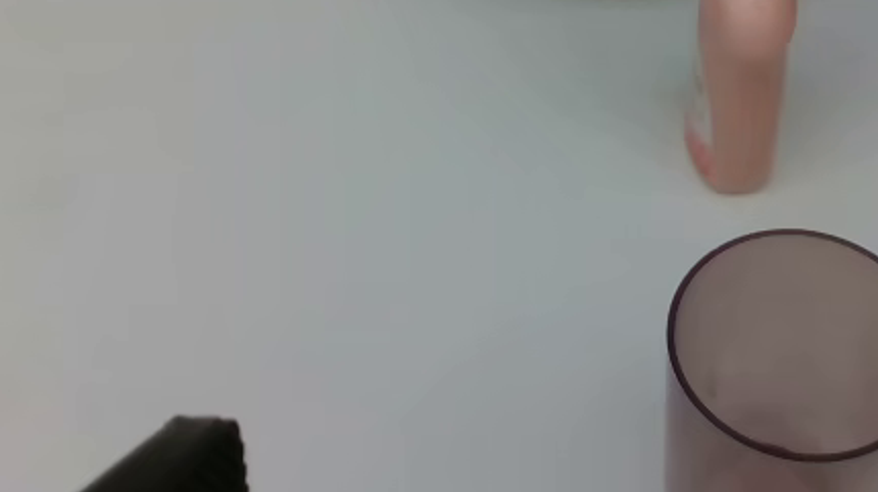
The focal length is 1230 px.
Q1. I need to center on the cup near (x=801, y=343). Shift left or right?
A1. Right.

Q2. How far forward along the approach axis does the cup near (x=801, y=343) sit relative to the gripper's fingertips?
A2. 21.5 cm.

